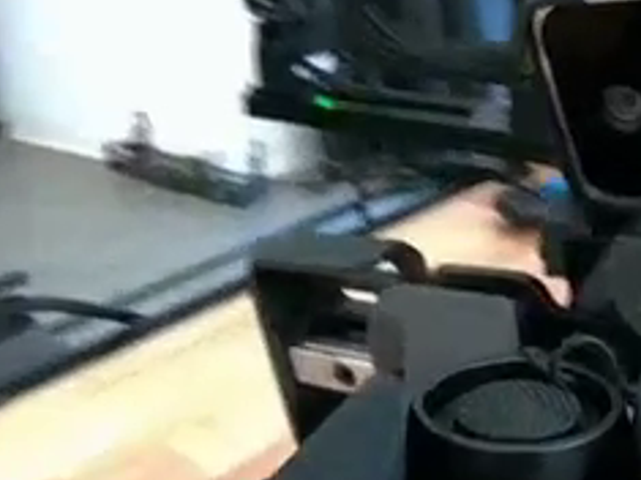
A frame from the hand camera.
The extra depth of the surface at (571, 17) over the ribbed cap near (516, 421) is 0.053 m.
Comparing the table near (126, 443) with the surface at (538, 405), the object at greater depth is the table near (126, 443).
A straight line from the table near (126, 443) to the ribbed cap near (516, 421) would be 0.244 m long.
distance from the surface at (615, 61) to the surface at (560, 369) is roughly 0.068 m
Comparing how far the surface at (568, 25) and the surface at (560, 369) are from the camera, the nearer is the surface at (560, 369).
